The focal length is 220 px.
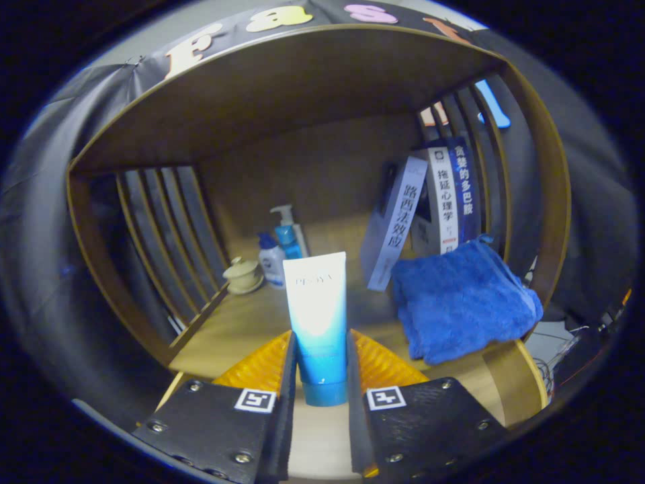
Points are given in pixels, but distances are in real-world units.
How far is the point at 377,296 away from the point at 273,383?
0.300 metres

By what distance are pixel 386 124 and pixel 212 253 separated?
51.6cm

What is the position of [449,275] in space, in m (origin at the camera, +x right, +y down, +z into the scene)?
(0.164, 0.049, 0.249)

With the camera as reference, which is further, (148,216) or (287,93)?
(148,216)

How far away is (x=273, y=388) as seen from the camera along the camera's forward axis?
2.75 inches

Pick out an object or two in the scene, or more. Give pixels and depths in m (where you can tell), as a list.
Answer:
- slatted wooden shelf (318, 87): 0.221 m
- standing white-and-blue tube (318, 315): 0.129 m
- black cloth wall (49, 201)
- lidded cup (242, 274): 0.428 m

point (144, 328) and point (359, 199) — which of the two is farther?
point (359, 199)

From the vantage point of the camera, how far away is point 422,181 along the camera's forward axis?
290 mm

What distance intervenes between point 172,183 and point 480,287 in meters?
0.556

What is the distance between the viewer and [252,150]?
0.437 meters

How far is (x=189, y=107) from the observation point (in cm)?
17.3

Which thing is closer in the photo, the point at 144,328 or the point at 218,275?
the point at 144,328

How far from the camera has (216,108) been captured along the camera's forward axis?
0.207 meters

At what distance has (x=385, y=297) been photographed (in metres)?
0.340

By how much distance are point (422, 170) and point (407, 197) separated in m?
0.054

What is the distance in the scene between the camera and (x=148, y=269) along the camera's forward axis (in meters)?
0.267

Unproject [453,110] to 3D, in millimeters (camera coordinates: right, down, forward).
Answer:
(207, -244, 240)

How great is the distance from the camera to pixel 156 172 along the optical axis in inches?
12.28
